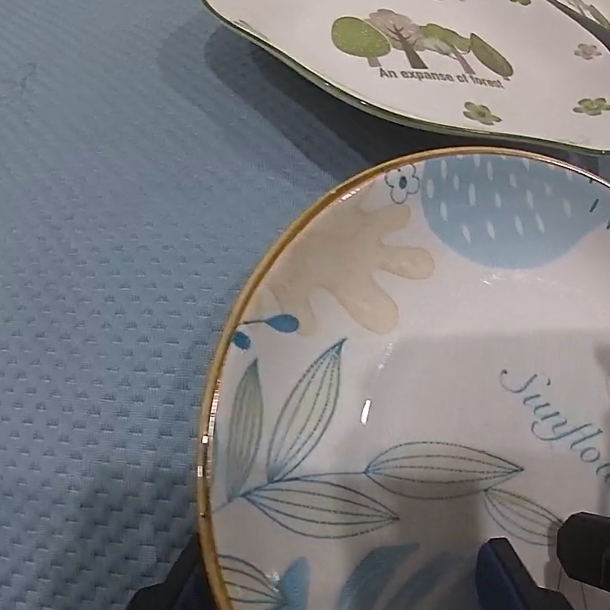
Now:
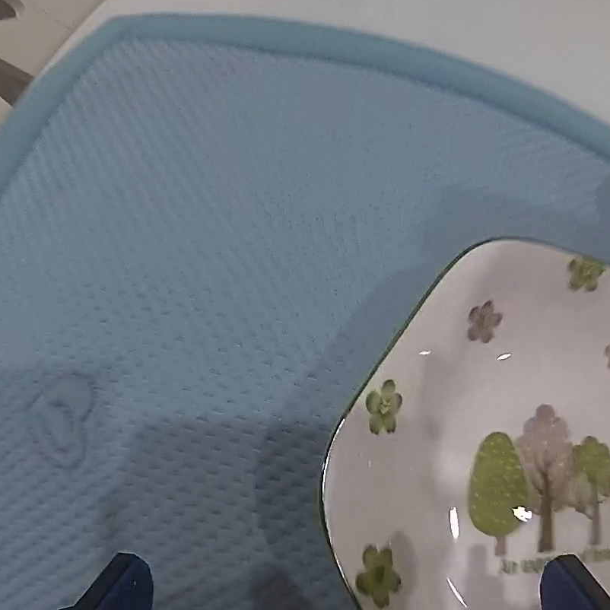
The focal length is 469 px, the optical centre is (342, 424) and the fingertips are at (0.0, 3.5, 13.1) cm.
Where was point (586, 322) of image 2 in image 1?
out of view
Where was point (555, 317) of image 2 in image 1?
out of view
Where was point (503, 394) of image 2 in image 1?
[346, 1]
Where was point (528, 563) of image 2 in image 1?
[407, 73]
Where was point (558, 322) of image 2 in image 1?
out of view
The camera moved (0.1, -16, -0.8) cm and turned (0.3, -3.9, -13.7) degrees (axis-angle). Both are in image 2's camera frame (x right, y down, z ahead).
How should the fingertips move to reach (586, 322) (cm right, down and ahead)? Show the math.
In image 1: out of view, so can't triangulate
Depth by eye ≈ 14.2 cm
Right of the camera ≈ 8.3 cm
Down from the camera ≈ -3.5 cm
From the fingertips = (right, down, depth) - fingertips = (8.3, -3.5, 14.2) - (0.0, 3.5, 13.1) = (8.3, -7.0, 1.1) cm
Between the fingers? no
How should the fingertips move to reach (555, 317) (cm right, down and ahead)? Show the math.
In image 1: out of view, so can't triangulate
Depth by eye ≈ 14.0 cm
Right of the camera ≈ 7.0 cm
Down from the camera ≈ -3.5 cm
From the fingertips = (right, down, depth) - fingertips = (7.0, -3.5, 14.0) - (0.0, 3.5, 13.1) = (7.0, -7.0, 0.9) cm
Between the fingers? no
